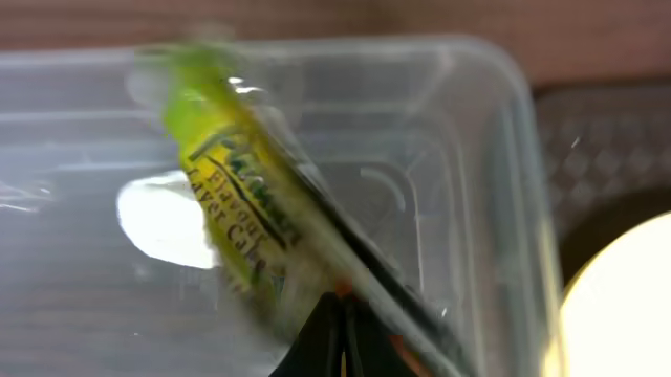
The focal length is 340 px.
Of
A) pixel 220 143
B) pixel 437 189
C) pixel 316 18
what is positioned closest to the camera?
pixel 220 143

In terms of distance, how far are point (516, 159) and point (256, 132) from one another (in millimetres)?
140

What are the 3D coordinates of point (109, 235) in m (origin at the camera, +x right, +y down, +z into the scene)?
(-0.123, 0.025, 0.182)

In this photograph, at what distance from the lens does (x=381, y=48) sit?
0.652 ft

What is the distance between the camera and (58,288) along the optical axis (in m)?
0.180

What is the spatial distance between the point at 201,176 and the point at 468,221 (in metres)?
0.132

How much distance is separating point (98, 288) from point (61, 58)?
141 mm

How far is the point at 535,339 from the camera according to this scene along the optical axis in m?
0.170

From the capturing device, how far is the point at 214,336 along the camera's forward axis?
0.174 m

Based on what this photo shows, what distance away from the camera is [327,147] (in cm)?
18.9

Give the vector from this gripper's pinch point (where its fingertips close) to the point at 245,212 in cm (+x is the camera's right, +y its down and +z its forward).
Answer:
(-3.0, -2.6, 1.9)

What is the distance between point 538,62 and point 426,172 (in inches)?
3.72

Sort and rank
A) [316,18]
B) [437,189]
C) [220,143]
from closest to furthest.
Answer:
[220,143] → [437,189] → [316,18]

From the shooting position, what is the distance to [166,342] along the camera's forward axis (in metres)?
0.175

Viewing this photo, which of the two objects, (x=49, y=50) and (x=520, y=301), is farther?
(x=49, y=50)

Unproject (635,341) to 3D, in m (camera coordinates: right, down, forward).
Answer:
(0.146, 0.075, 0.165)

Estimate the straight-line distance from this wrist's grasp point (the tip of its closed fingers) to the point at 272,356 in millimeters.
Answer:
97

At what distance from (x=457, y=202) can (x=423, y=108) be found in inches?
2.20

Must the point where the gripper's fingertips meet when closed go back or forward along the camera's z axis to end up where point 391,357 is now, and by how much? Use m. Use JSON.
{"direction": "back", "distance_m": 0.035}

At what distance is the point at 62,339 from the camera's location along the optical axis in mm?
177

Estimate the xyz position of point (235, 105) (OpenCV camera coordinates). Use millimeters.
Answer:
(-38, -31, 126)

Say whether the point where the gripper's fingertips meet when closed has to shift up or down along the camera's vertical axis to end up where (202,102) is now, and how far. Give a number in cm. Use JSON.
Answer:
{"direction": "up", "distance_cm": 6.6}

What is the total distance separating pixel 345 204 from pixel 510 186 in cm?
8.8

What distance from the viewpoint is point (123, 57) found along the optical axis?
0.667 ft

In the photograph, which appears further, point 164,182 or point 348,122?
point 348,122

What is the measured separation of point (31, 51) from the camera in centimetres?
20.6
